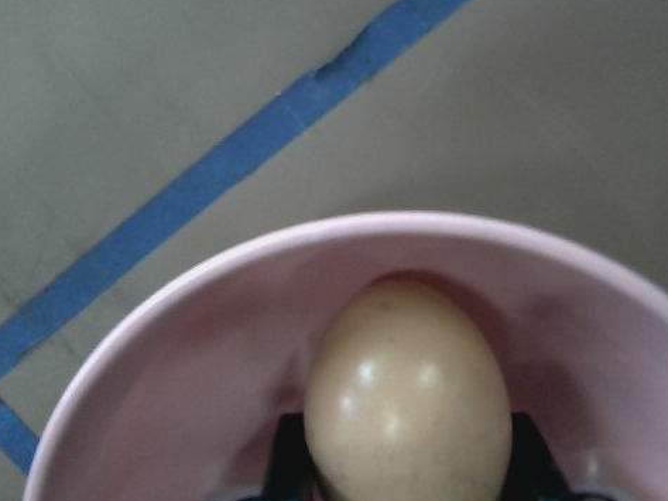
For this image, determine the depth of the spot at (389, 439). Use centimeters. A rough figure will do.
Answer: 13 centimeters.
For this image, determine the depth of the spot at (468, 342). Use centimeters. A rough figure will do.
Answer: 14 centimeters.
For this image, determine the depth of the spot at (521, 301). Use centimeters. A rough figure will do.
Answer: 14 centimeters.
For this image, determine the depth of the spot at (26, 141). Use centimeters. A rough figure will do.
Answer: 16 centimeters.
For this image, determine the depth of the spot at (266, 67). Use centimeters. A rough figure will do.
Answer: 15 centimeters.
